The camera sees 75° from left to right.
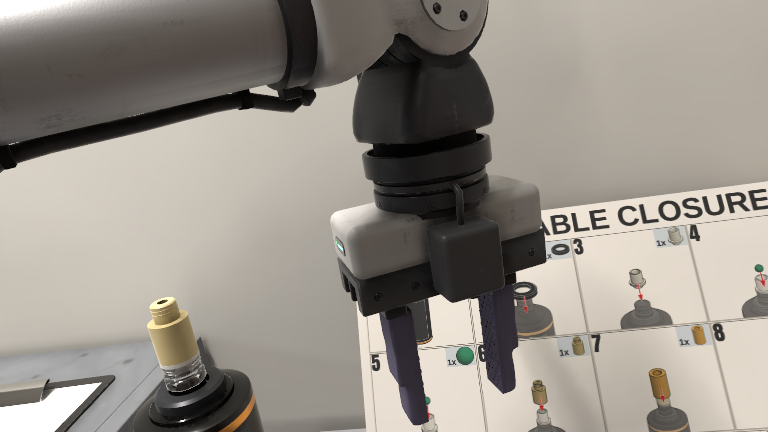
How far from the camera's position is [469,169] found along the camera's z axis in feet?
0.804

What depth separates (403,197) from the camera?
252mm

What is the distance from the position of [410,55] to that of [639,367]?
1.178ft

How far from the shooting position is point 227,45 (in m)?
0.184

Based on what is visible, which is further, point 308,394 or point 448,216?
point 308,394

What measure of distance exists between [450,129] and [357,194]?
326mm

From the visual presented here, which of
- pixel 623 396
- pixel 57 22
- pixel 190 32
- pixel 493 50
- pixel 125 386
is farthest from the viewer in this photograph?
pixel 125 386

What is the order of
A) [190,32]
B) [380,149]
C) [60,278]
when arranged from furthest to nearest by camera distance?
[60,278] > [380,149] > [190,32]

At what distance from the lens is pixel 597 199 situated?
1.750 ft

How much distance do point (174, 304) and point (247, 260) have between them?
0.776 feet

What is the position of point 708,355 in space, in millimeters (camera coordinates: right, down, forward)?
(278, 119, 428)

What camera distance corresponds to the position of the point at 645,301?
1.463 ft

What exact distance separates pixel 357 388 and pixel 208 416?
297 millimetres

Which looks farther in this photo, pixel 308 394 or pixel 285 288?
pixel 308 394

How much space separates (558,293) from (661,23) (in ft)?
0.912

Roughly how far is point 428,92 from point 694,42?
0.391m

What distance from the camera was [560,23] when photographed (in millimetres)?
489

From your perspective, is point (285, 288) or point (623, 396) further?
point (285, 288)

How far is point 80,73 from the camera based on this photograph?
0.160 m

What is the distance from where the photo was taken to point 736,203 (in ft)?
1.481

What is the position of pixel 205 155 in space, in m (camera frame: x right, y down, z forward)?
(-0.202, -0.069, 0.565)

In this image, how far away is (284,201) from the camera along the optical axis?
1.874 feet

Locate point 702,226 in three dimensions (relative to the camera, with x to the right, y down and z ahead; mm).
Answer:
(288, 10, 452)
